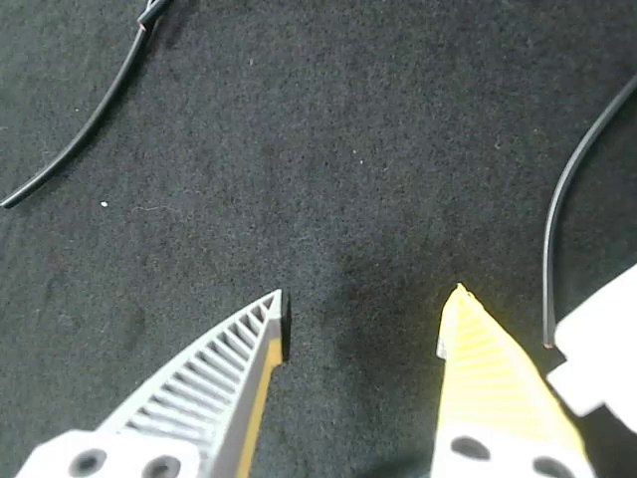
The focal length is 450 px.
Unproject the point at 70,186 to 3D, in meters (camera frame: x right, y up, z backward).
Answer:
(-0.094, 0.019, -0.180)

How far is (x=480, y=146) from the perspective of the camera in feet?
0.437

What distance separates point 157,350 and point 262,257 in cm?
5.1

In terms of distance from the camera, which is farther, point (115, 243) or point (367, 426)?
point (115, 243)

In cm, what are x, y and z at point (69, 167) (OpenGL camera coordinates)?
(-9.5, 2.6, -18.1)

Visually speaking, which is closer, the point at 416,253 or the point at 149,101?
the point at 416,253

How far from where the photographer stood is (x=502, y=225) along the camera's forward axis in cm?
12.9

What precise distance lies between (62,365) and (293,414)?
0.308 feet

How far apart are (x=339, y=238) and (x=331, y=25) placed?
0.235 ft

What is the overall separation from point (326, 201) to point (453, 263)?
43 mm

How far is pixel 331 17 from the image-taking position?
152 mm

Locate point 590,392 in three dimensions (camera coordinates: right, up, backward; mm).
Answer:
(66, -37, -105)

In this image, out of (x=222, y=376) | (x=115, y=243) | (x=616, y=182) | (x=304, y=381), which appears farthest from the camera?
(x=115, y=243)

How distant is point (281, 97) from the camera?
0.155m

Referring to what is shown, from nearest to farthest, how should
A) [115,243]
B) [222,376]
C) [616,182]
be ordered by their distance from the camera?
[222,376] < [616,182] < [115,243]

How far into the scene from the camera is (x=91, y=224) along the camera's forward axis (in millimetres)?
175

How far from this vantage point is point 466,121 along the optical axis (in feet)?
0.443

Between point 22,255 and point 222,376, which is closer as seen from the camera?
point 222,376

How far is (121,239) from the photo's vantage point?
0.170 m

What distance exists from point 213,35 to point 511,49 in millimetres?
101

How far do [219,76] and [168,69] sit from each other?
0.88 inches

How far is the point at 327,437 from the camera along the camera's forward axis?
139 millimetres

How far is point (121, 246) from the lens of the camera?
170 millimetres
